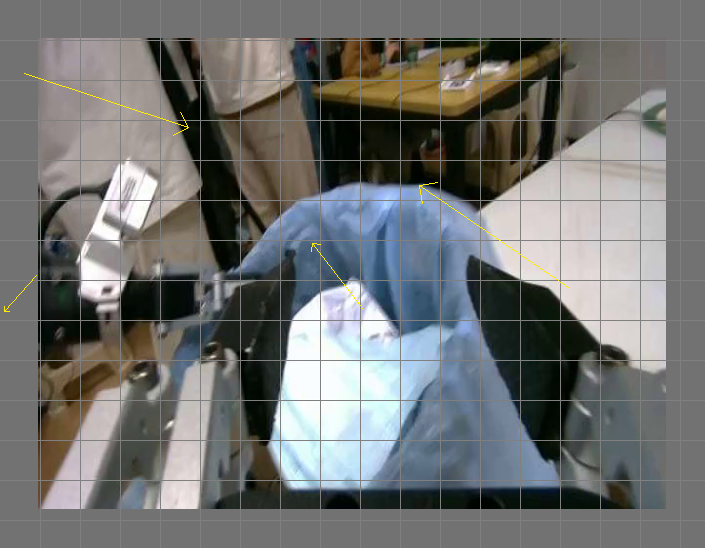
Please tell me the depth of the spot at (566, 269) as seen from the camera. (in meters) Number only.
0.412
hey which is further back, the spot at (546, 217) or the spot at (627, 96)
spot at (627, 96)
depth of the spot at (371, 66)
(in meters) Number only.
1.735
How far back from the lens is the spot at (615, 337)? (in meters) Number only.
0.331
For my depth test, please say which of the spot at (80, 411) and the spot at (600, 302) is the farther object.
spot at (80, 411)
